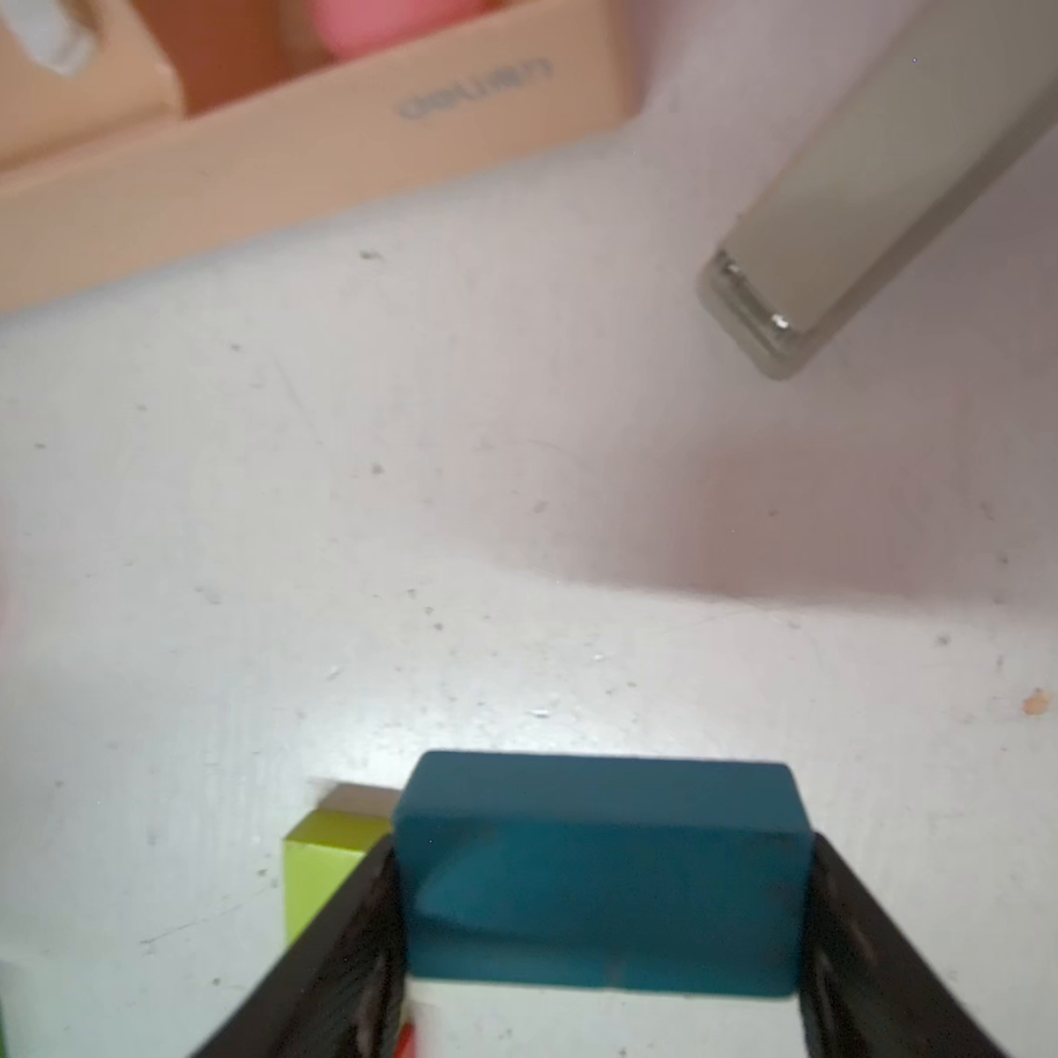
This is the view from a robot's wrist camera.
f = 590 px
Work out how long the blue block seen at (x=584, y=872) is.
I make the blue block seen at (x=584, y=872) about 5.8 cm.
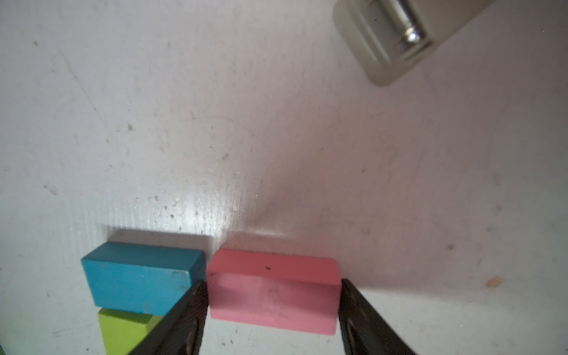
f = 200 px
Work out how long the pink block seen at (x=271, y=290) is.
I make the pink block seen at (x=271, y=290) about 5.9 cm.
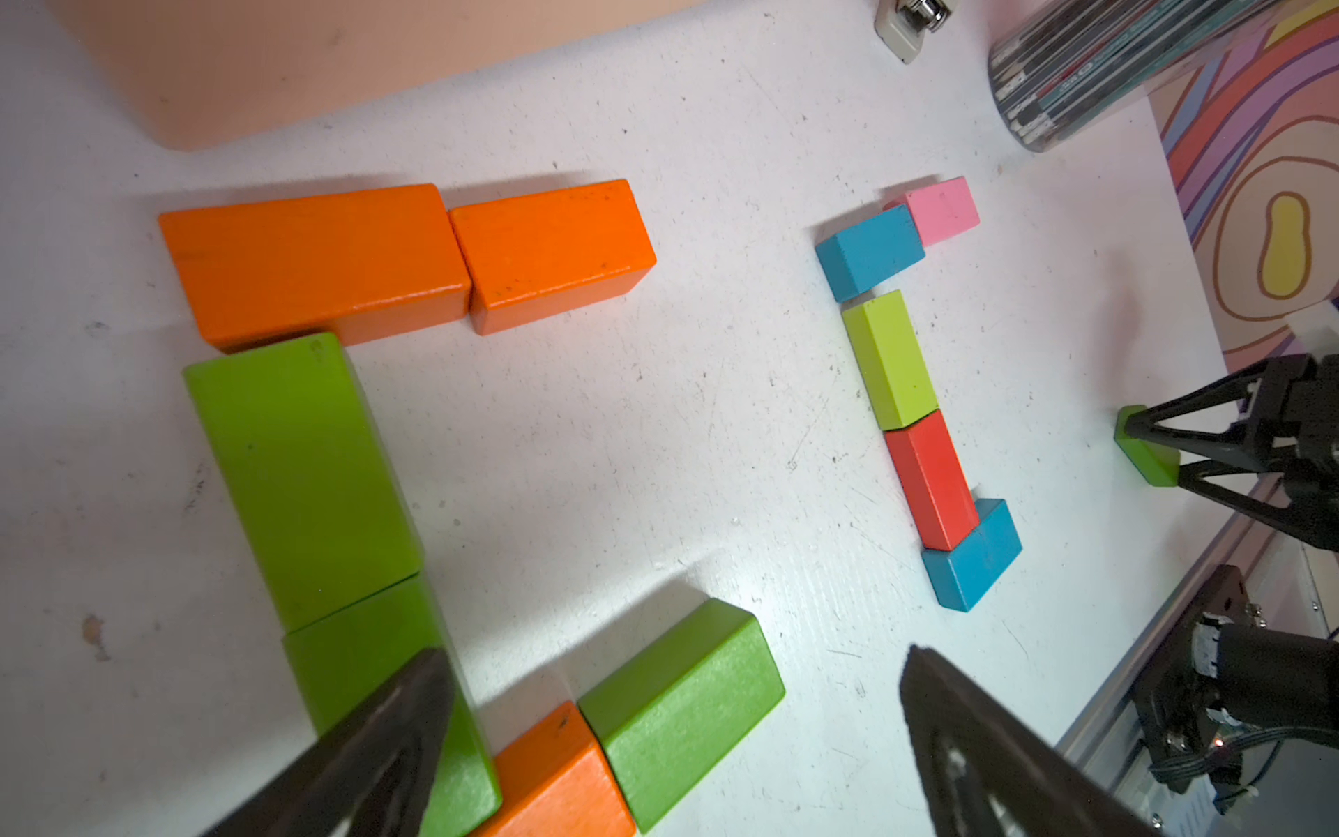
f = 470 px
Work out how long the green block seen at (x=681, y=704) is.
I make the green block seen at (x=681, y=704) about 5.8 cm.
